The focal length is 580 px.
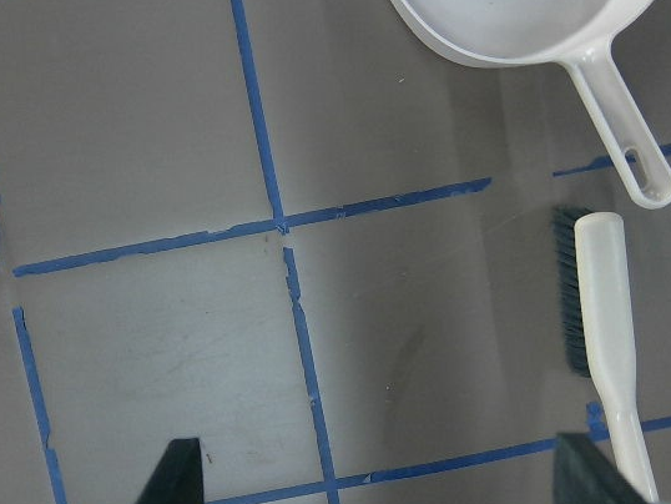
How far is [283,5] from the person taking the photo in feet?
1.532

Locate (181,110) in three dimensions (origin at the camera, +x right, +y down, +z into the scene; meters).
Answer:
(-0.127, -0.117, 0.479)

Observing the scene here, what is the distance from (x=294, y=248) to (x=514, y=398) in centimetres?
23.4

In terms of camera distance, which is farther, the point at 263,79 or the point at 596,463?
the point at 263,79

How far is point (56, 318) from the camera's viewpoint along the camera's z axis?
0.503 metres

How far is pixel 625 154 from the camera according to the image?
1.414 ft

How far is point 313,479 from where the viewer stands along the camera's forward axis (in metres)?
0.523

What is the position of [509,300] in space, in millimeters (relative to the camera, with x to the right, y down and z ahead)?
(150, 41, 505)

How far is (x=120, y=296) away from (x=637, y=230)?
1.465ft

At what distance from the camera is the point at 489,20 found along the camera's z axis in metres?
0.467

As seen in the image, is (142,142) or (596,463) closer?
(596,463)

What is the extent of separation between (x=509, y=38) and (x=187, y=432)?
1.413 ft

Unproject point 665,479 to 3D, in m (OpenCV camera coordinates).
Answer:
(0.300, 0.207, 0.531)

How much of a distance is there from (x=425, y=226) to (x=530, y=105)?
131 mm

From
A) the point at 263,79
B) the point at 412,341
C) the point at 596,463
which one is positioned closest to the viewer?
the point at 596,463

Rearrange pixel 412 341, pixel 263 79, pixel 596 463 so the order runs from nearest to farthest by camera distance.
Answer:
pixel 596 463 → pixel 263 79 → pixel 412 341

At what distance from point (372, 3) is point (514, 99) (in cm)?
14.0

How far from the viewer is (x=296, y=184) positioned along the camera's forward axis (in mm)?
489

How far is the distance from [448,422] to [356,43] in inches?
13.15

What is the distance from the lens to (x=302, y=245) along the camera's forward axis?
496mm

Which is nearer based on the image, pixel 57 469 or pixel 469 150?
pixel 469 150

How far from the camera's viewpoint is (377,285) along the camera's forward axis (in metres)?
0.502

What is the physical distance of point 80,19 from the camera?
46.6 centimetres
